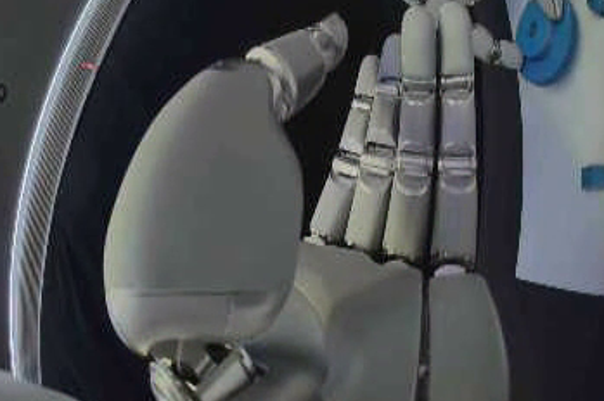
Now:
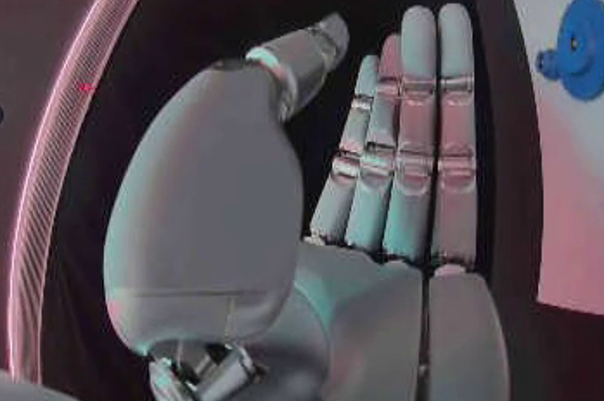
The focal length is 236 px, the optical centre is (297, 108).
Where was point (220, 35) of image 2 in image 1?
[223, 18]
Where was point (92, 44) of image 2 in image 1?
[95, 25]
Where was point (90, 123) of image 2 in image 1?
[92, 103]
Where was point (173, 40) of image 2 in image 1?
[176, 22]
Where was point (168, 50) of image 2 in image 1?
[171, 33]
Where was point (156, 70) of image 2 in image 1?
[159, 51]
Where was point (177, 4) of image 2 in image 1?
out of view
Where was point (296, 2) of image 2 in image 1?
out of view
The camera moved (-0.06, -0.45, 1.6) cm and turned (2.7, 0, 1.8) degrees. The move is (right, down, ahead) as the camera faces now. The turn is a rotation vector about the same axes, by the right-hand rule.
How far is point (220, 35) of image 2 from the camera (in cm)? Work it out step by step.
Match in image 1: (223, 18)
Lens distortion: too large to triangulate
Depth ≈ 87.3 cm
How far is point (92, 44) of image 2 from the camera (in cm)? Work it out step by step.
Match in image 1: (95, 25)
Lens distortion: too large to triangulate
Depth ≈ 91.1 cm
